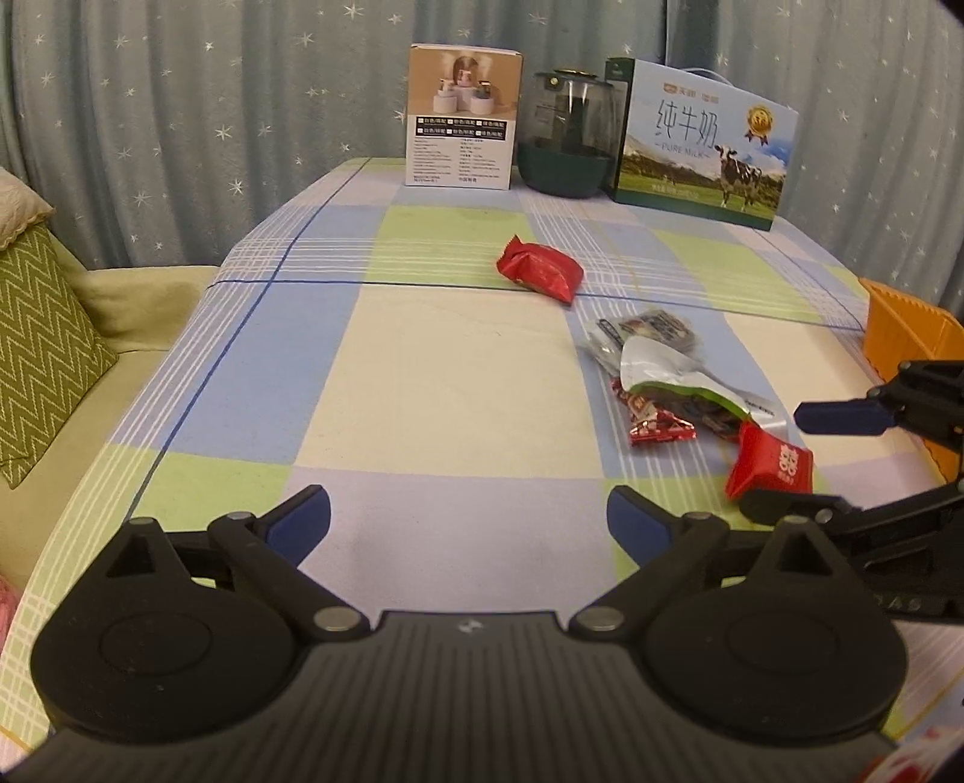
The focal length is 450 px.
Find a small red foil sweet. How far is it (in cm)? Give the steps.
Pixel: (537, 267)
Opposite edges: (503, 252), (579, 284)
Span in the image = sqrt((579 - 503)**2 + (284 - 252)**2) = 82 px
Physical span ~ 6.2 cm
Depth = focal length * physical span / span in the image = 450 * 6.2 / 82 = 34.0 cm
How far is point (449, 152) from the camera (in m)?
0.50
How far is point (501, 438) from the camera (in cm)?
22.1
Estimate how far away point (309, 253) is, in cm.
36.2
